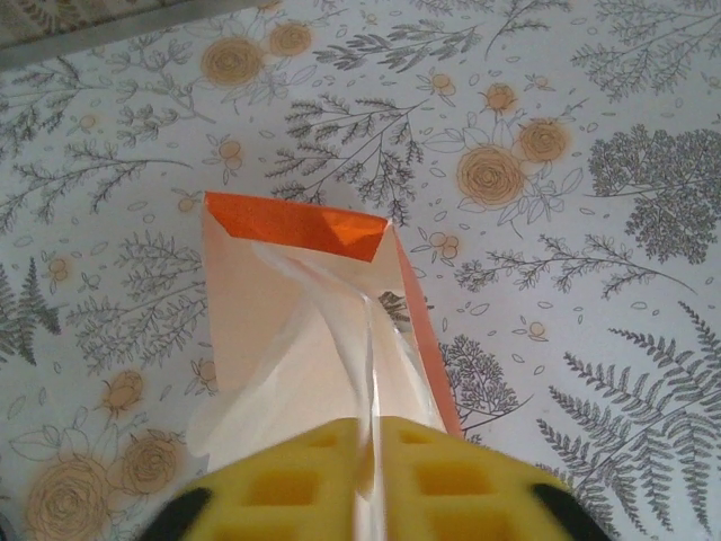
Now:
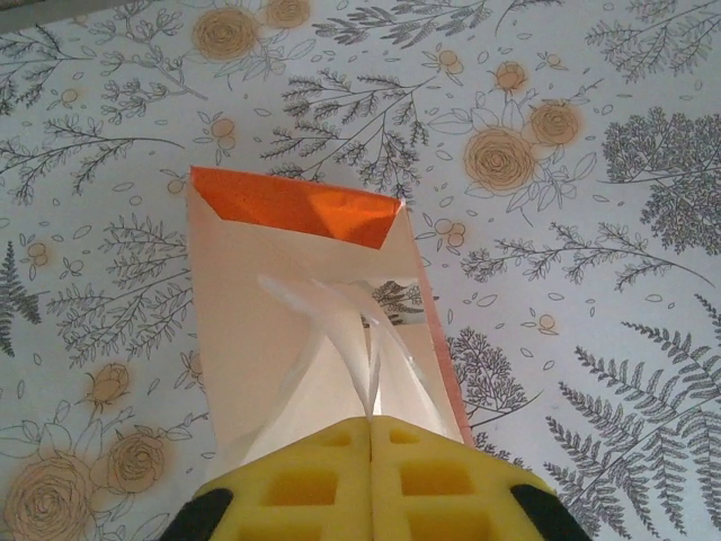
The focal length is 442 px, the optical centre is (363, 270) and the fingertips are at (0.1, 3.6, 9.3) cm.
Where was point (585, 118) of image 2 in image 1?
[571, 136]
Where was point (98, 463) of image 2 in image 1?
[114, 466]
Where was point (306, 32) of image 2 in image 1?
[308, 58]
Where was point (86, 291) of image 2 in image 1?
[102, 304]
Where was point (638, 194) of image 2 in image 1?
[622, 207]
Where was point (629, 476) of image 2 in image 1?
[617, 475]
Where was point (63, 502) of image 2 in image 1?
[81, 502]
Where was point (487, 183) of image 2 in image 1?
[478, 198]
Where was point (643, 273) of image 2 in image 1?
[629, 281]
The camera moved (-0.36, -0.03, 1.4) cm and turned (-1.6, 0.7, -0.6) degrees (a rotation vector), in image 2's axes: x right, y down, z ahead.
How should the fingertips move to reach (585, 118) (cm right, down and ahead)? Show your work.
Same point in image 1: (571, 136)
Lens distortion: small
With the camera's turn undone = (571, 136) rotated by (1.6, -0.7, 0.6) degrees = (568, 125)
Shift in x = 568 − 585 = -17 px
Pixels from centre = 568 − 363 = 205 px
Depth = (focal length × move right − pixels from centre × move ahead) ÷ shift = (442 × (-0.36) − 205 × 1.4) ÷ (-17) = (-159.12 − 287) ÷ (-17) = -446.12 ÷ (-17) = 26.2 cm
Right of the camera ≈ 13.3 cm
Down from the camera ≈ -9.1 cm
Offset = (right, down, depth) − fingertips = (13.3, -9.1, 26.2) − (0.1, 3.6, 9.3) = (13.2, -12.7, 16.9) cm
Between the fingers? no
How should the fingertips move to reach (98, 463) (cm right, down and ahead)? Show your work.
Same point in image 1: (114, 466)
Lens distortion: small
With the camera's turn undone = (114, 466) rotated by (1.6, -0.7, 0.6) degrees = (108, 450)
Shift in y = 450 − 463 = -13 px
Pixels from centre = 450 − 270 = 180 px
Depth = (focal length × move down − pixels from centre × move ahead) ÷ shift = (442 × (-0.03) − 180 × 1.4) ÷ (-13) = (-13.26 − 252) ÷ (-13) = -265.26 ÷ (-13) = 20.4 cm
Right of the camera ≈ -12.4 cm
Down from the camera ≈ 9.1 cm
Offset = (right, down, depth) − fingertips = (-12.4, 9.1, 20.4) − (0.1, 3.6, 9.3) = (-12.5, 5.5, 11.1) cm
Between the fingers? no
